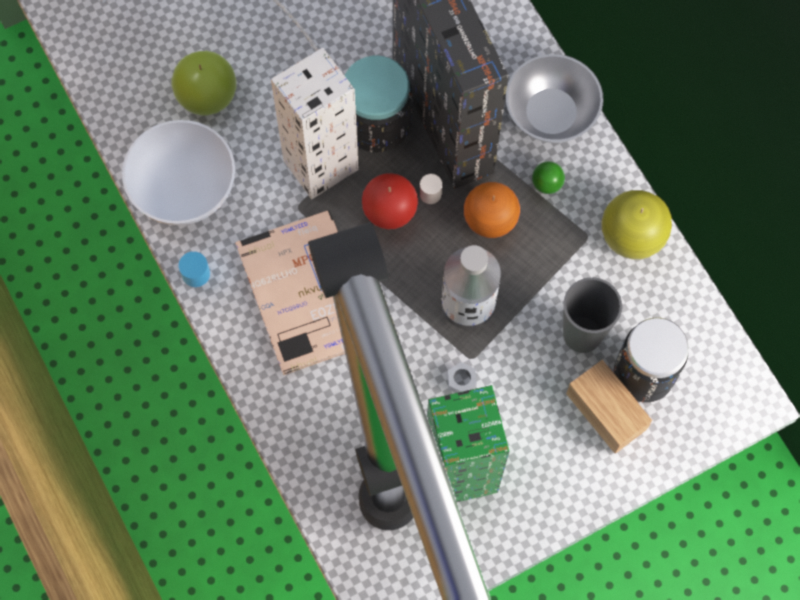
**Question:** Estimate how far from the lens the jar at (x=380, y=102) is. Measure in cm.
**Answer:** 189 centimetres.

**Question:** What is the true 3D distance from the nut at (x=458, y=370) to the cap at (x=430, y=189)? Measure in cm.
**Answer:** 22 centimetres.

**Question:** Is it the case that pixel (x=234, y=430) is closer to the camera than the nut at (x=458, y=370)? (yes/no)
**Answer:** No.

